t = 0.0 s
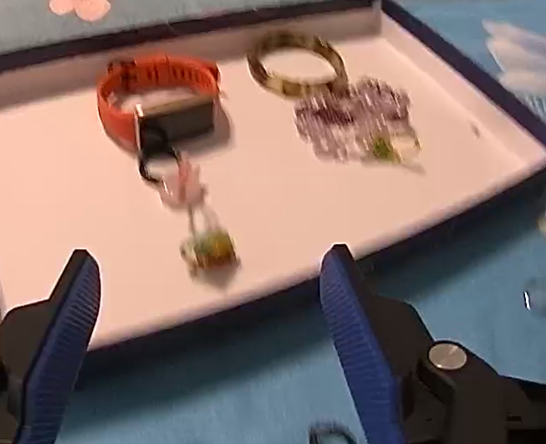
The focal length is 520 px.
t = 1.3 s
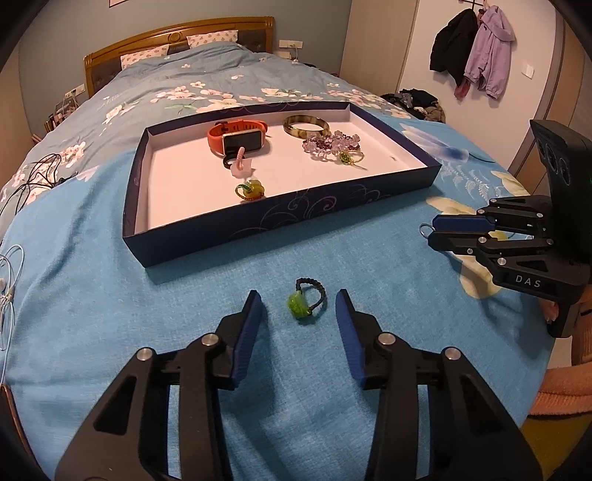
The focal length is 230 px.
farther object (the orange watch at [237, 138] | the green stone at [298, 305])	orange watch
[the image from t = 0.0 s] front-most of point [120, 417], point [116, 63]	point [120, 417]
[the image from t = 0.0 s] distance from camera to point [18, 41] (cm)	40.5
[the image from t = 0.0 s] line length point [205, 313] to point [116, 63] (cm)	17.2
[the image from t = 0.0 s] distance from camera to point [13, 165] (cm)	23.5
